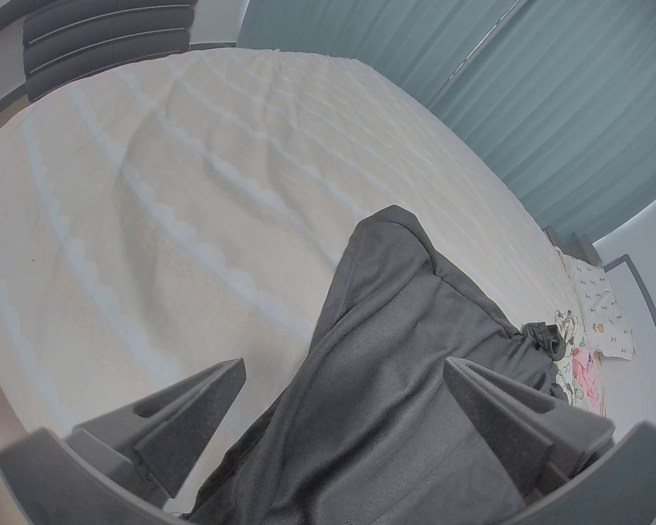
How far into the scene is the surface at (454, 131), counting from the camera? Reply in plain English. The distance between the camera and the surface at (454, 131) comes out to 112.8 centimeters.
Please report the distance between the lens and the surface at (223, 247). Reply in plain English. The range from the camera to the surface at (223, 247) is 15.9 centimeters.
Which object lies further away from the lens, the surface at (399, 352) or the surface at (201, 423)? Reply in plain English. Checking the surface at (399, 352) against the surface at (201, 423), the farther from the camera turns out to be the surface at (399, 352).
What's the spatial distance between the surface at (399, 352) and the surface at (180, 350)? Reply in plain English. The real-world distance between the surface at (399, 352) and the surface at (180, 350) is approximately 16.1 centimeters.
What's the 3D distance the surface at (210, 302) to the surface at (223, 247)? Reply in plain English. Taking depth into account, the surface at (210, 302) and the surface at (223, 247) are 4.4 centimeters apart.
